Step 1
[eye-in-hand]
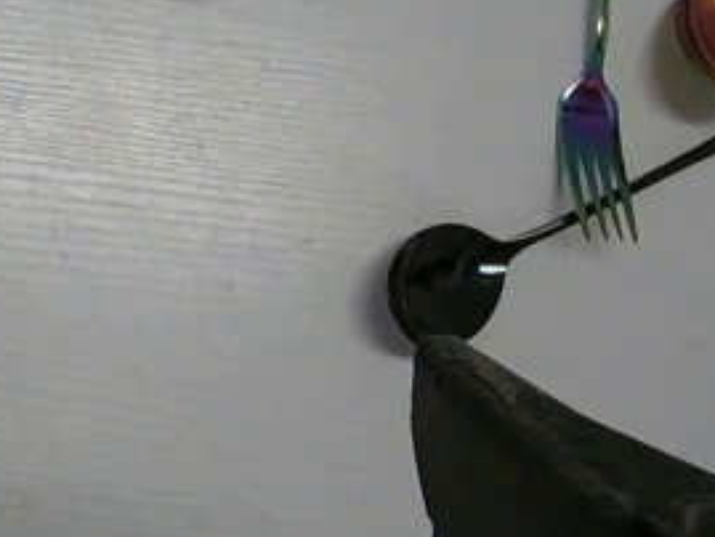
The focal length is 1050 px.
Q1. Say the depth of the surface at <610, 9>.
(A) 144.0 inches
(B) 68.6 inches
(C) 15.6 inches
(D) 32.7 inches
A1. C

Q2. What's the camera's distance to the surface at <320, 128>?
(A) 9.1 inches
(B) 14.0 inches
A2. B

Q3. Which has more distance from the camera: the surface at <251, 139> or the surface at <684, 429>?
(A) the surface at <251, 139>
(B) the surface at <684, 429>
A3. B

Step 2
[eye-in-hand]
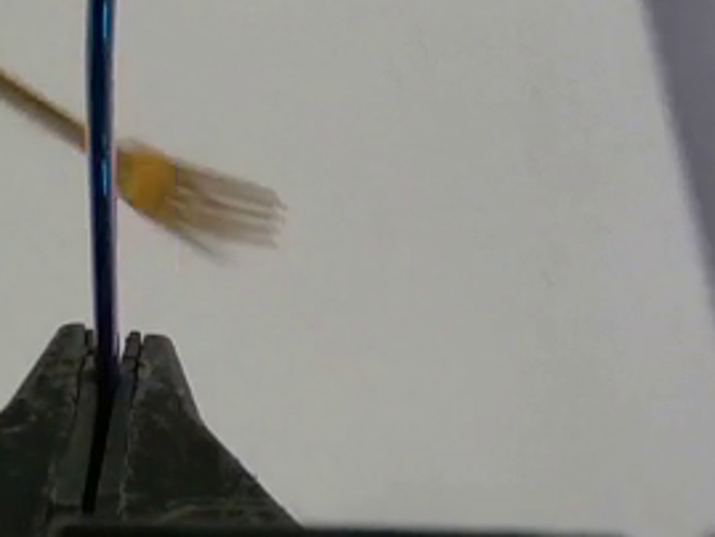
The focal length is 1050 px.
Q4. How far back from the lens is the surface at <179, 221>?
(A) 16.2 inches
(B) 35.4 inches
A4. A

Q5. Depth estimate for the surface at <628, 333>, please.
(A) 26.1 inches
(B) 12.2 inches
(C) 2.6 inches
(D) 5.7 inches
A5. A

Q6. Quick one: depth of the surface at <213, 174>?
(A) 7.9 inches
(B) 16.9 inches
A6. B

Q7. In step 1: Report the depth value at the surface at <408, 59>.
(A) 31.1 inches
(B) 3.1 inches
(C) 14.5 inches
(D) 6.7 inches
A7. C

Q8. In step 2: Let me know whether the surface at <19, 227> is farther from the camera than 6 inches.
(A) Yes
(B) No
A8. A

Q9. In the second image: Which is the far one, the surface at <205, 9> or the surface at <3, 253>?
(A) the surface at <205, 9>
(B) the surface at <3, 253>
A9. A

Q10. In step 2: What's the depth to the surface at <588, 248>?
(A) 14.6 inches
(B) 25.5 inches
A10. B

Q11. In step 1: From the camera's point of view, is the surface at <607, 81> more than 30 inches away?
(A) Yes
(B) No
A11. B

